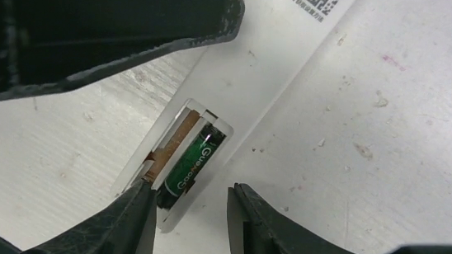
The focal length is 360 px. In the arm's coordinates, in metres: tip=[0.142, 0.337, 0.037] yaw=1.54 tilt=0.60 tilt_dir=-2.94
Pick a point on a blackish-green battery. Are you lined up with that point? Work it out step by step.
Blackish-green battery: pixel (179, 181)
Spot straight below the gripper: (193, 180)
Offset right in the image ≈ -0.006 m
Offset up in the image ≈ 0.000 m
Image right, in the arm's axes = (cos(yaw), sin(yaw)) = (cos(1.54), sin(1.54)) = (0.031, 1.000)
Image up, in the arm's axes = (-sin(yaw), cos(yaw)) = (-1.000, 0.031)
Move = offset right * image right + offset up * image up = -0.006 * (0.031, 1.000) + 0.000 * (-1.000, 0.031) = (0.000, -0.006) m
Target = tip + move = (0.142, 0.337) + (0.000, -0.006) = (0.142, 0.331) m
Distance to move = sqrt(0.000^2 + (-0.006)^2) = 0.006 m
Lined up (within 0.02 m)? 0.006 < 0.02, so yes
